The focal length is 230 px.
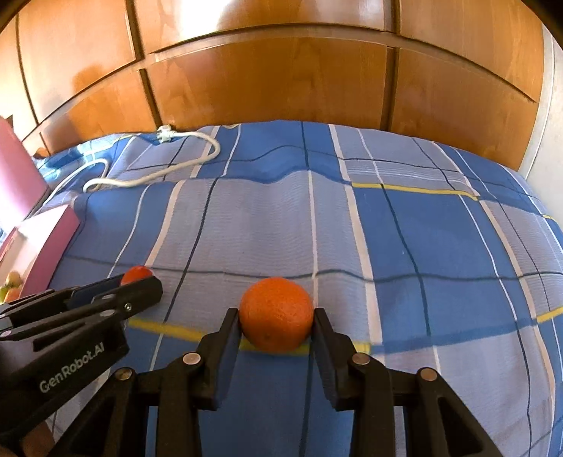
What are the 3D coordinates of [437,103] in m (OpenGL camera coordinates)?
(0.257, 0.216, -0.283)

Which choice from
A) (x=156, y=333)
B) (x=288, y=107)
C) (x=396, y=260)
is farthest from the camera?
(x=288, y=107)

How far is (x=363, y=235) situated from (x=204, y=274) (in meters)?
0.122

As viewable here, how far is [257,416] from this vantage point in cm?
8.9

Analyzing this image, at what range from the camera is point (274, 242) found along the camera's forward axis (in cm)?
17.1

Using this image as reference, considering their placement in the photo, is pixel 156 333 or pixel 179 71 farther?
pixel 179 71

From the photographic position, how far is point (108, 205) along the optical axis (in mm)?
212

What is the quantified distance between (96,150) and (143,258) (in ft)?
1.205

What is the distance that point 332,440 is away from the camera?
7.6 cm

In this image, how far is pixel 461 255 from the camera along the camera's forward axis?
5.98 inches

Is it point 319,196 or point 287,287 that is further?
point 319,196

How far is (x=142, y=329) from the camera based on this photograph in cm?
12.5

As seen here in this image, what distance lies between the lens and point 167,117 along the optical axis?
0.343 m

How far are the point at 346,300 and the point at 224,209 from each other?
12.6 cm

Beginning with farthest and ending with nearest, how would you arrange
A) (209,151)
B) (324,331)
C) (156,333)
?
(209,151)
(156,333)
(324,331)

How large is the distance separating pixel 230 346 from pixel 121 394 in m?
0.051

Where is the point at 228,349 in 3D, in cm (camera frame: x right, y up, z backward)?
(-2.1, -4.9, -8.3)

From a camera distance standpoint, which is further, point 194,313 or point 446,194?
point 446,194

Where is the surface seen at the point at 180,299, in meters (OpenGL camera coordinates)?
(-0.068, -0.047, -0.142)

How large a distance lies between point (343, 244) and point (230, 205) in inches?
4.00

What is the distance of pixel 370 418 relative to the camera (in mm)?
43

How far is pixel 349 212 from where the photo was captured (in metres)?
0.192

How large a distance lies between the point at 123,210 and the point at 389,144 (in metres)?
0.336
